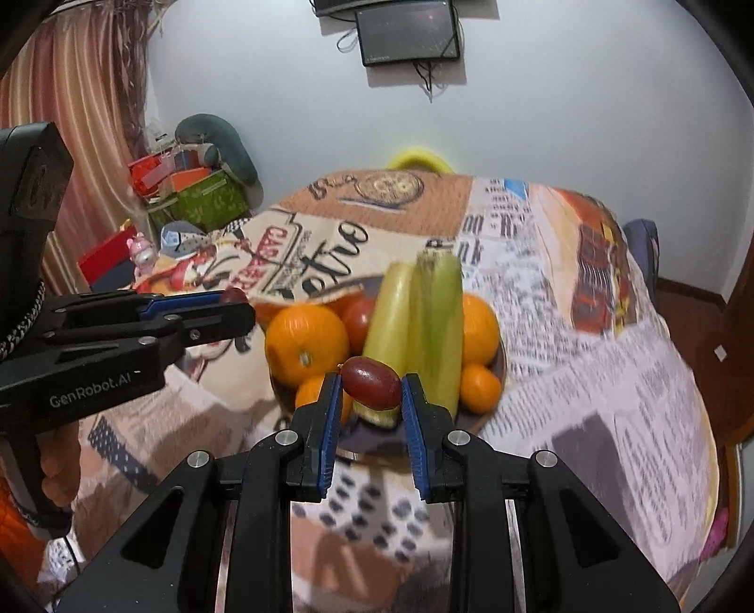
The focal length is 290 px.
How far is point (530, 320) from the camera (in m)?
0.250
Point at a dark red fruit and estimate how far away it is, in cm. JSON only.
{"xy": [370, 382], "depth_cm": 10.8}
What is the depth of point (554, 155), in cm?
91.2
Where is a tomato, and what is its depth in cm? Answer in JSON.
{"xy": [357, 316], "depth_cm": 22.6}
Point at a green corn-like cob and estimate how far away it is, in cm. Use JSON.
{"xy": [436, 328], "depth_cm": 16.4}
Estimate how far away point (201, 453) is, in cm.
6.6
